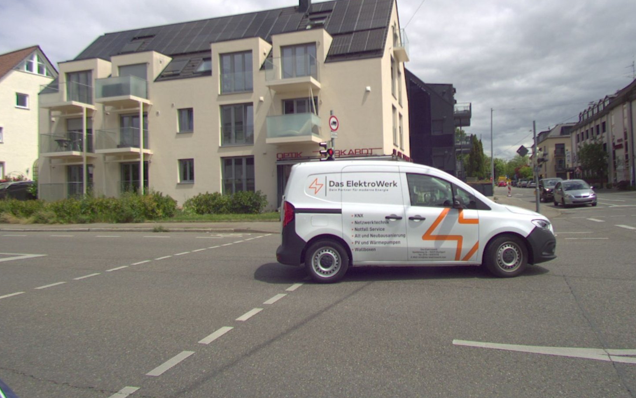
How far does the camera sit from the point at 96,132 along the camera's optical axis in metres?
26.4

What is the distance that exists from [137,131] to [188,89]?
356 centimetres

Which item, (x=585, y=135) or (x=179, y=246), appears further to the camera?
(x=585, y=135)

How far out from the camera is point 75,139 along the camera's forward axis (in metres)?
27.1

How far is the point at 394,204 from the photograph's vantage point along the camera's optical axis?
6386mm

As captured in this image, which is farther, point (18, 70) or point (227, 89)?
point (18, 70)

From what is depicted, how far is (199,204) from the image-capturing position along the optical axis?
73.6ft

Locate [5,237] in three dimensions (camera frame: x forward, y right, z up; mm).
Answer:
(16645, -11260, -1312)

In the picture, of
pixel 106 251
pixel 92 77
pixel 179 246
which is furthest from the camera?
pixel 92 77

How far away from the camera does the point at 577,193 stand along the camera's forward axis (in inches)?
908

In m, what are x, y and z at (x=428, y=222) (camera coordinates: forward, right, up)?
(6.29, 1.62, -0.33)

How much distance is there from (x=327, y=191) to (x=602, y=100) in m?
64.4

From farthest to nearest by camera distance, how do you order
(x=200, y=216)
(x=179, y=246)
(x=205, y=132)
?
(x=205, y=132) → (x=200, y=216) → (x=179, y=246)

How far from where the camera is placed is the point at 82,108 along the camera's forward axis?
25.6 metres

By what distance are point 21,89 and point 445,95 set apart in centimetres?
3662

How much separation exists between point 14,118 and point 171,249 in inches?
1388

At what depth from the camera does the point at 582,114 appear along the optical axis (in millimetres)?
65581

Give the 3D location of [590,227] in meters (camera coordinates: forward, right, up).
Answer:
(12.01, 7.75, -0.81)

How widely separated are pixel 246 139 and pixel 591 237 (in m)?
17.6

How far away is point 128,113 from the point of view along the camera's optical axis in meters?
25.6

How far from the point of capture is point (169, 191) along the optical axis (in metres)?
24.8

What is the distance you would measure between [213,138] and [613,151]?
5088cm

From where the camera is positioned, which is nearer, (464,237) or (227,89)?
(464,237)
